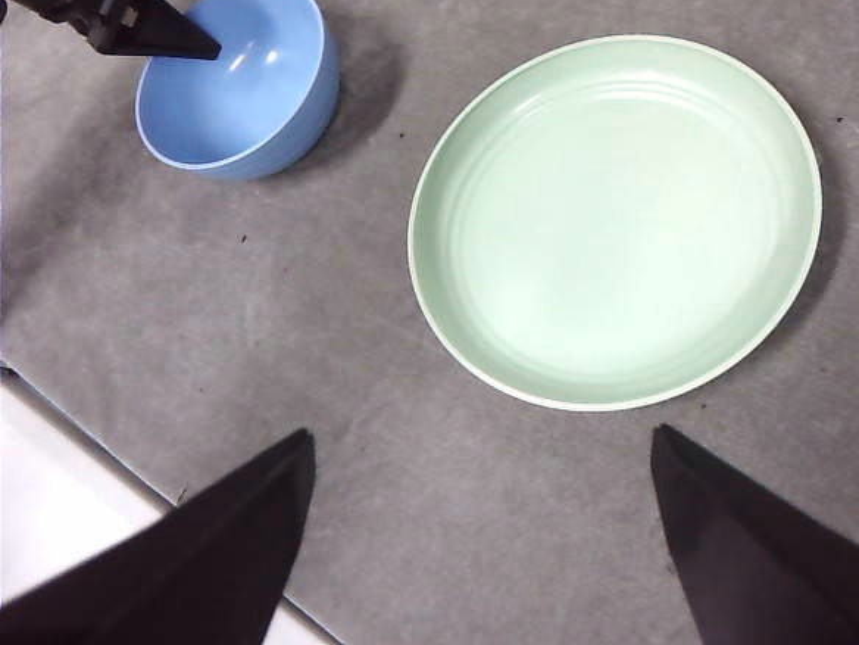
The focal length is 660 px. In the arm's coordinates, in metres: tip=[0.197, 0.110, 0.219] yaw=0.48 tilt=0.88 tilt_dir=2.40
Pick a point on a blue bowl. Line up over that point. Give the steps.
Blue bowl: pixel (237, 115)
Spot straight below the gripper: (651, 539)
Error right in the picture: about -0.249 m
Error up in the picture: about 0.274 m
Picture right, in the arm's axes = (cos(yaw), sin(yaw)) = (cos(0.48), sin(0.48)) = (0.887, 0.462)
Picture up, in the arm's axes = (-sin(yaw), cos(yaw)) = (-0.462, 0.887)
Move = error right * picture right + error up * picture up = -0.249 * (0.887, 0.462) + 0.274 * (-0.462, 0.887) = (-0.347, 0.128) m
Target = tip + move = (0.197, 0.110) + (-0.347, 0.128) = (-0.150, 0.238) m
Length of the move = sqrt((-0.347)^2 + 0.128^2) = 0.370 m
Already lined up (within 0.02 m)? 0.370 >= 0.02, so no
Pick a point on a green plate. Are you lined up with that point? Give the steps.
Green plate: pixel (615, 218)
Spot straight below the gripper: (651, 539)
Error right in the picture: about -0.002 m
Error up in the picture: about 0.157 m
Picture right, in the arm's axes = (cos(yaw), sin(yaw)) = (cos(0.48), sin(0.48)) = (0.887, 0.462)
Picture up, in the arm's axes = (-sin(yaw), cos(yaw)) = (-0.462, 0.887)
Move = error right * picture right + error up * picture up = -0.002 * (0.887, 0.462) + 0.157 * (-0.462, 0.887) = (-0.074, 0.138) m
Target = tip + move = (0.197, 0.110) + (-0.074, 0.138) = (0.123, 0.248) m
Length of the move = sqrt((-0.074)^2 + 0.138^2) = 0.157 m
Lined up (within 0.02 m)? 0.157 >= 0.02, so no
